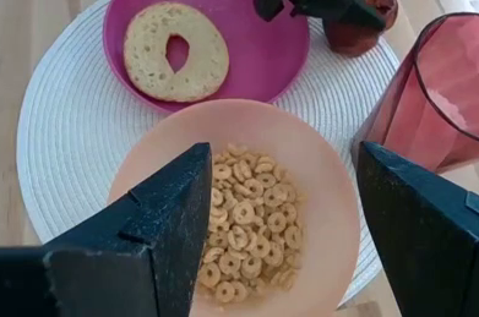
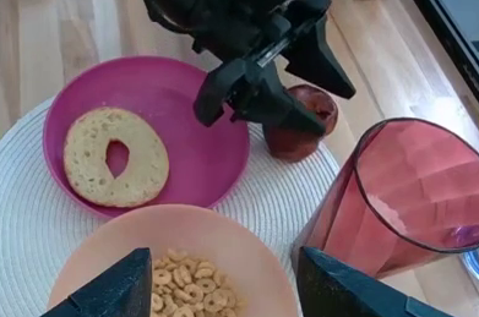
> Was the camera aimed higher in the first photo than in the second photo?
No
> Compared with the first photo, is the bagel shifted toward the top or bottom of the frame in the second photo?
Bottom
